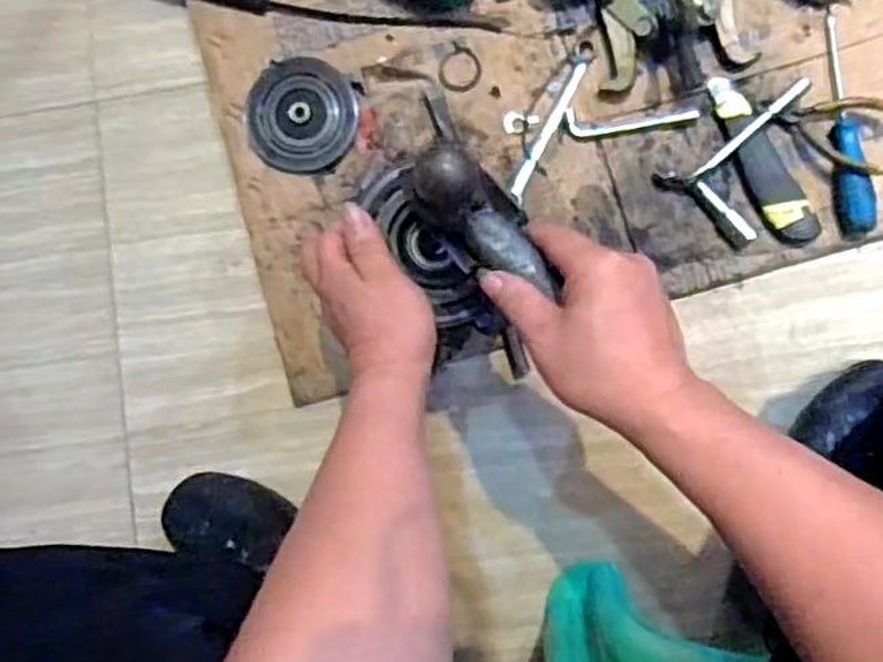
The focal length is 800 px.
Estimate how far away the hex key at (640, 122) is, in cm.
71.8
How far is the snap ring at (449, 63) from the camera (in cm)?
73.7
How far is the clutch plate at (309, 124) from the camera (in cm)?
74.9
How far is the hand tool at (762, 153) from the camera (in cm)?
69.0
